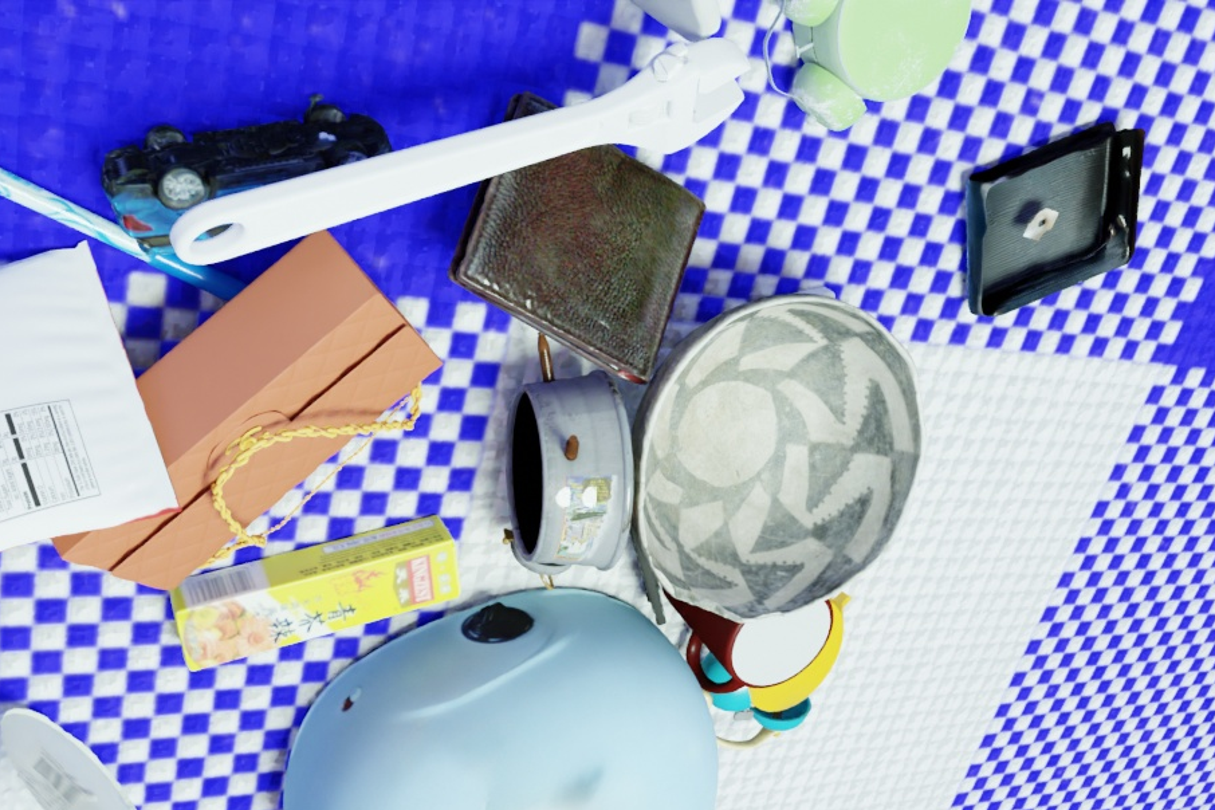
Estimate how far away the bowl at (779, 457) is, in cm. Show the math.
Opposite edges: (777, 296), (777, 613)
True span ≈ 17.3 cm
Apparent span = 613 − 296 = 317 px
Focal length ≈ 1230 px
Distance from the camera = focal length × true span / apparent span = 1230 × 17.3 / 317 = 67.1 cm
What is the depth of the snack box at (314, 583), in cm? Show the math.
Opposite edges: (176, 629), (455, 553)
True span ≈ 15.3 cm
Apparent span = √((455 − 176)² + (629 − 553)²) = 289 px
Distance from the camera = focal length × true span / apparent span = 1230 × 15.3 / 289 = 65.1 cm
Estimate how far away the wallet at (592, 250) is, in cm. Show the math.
Opposite edges: (481, 183), (677, 296)
True span ≈ 10.9 cm
Apparent span = √((677 − 481)² + (296 − 183)²) = 226 px
Distance from the camera = focal length × true span / apparent span = 1230 × 10.9 / 226 = 59.3 cm
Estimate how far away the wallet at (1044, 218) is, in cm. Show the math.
Opposite edges: (1142, 130), (972, 311)
True span ≈ 14.7 cm
Apparent span = √((1142 − 972)² + (311 − 130)²) = 248 px
Distance from the camera = focal length × true span / apparent span = 1230 × 14.7 / 248 = 72.9 cm
